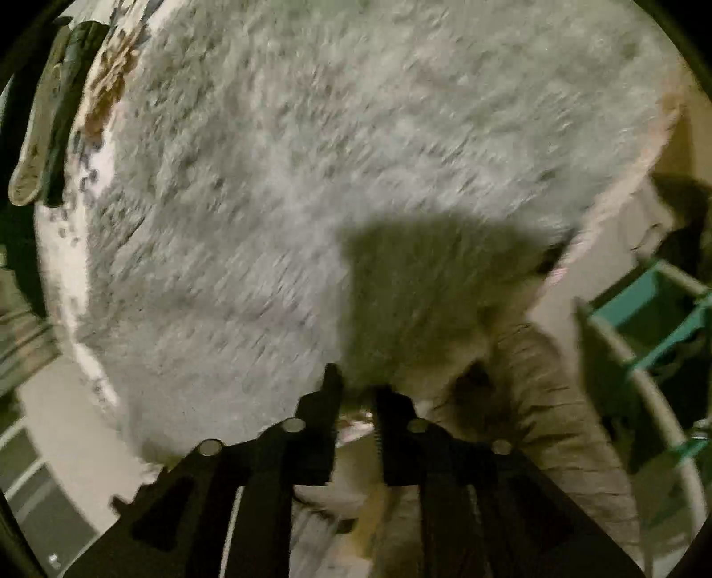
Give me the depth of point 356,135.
Depth: 8.1 cm.

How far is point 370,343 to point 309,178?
Around 6.8 cm.

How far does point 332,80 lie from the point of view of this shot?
The depth is 7.1 cm.

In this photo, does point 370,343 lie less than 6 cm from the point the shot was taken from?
No.

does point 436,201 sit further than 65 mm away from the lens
Yes.

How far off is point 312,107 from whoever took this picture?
7.7 cm from the camera.

